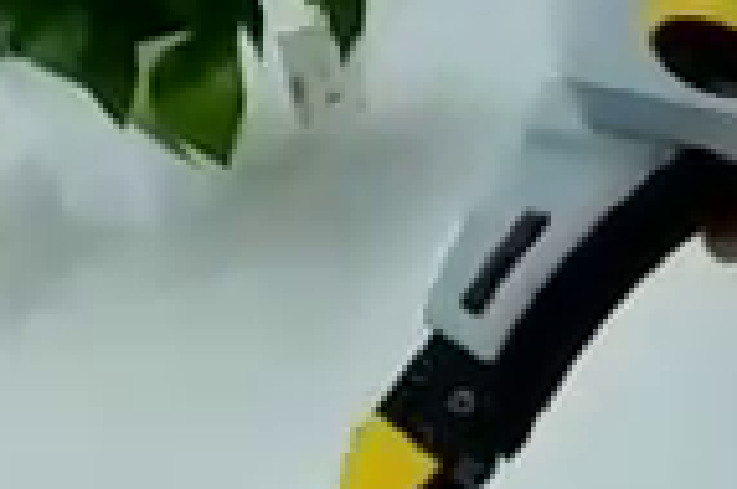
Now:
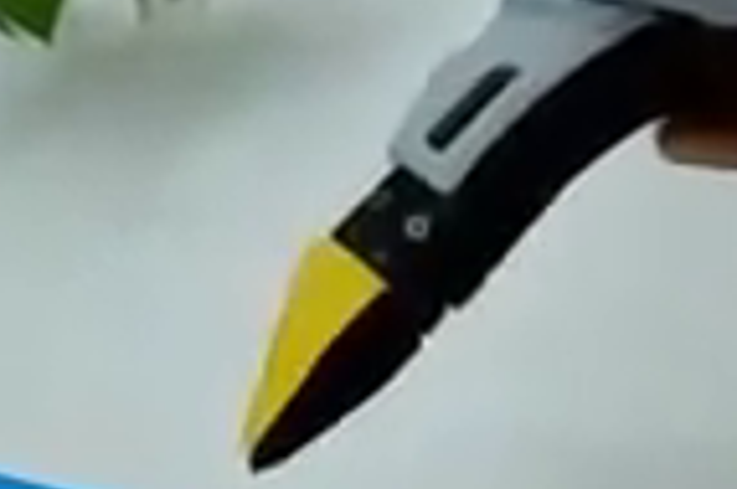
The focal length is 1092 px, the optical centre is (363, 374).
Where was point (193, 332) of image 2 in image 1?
out of view
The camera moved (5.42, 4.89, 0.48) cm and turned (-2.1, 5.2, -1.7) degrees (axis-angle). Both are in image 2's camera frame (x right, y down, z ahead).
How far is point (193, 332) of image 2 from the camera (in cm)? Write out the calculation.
Same point in image 1: out of view, so can't triangulate
Depth: about 43.5 cm
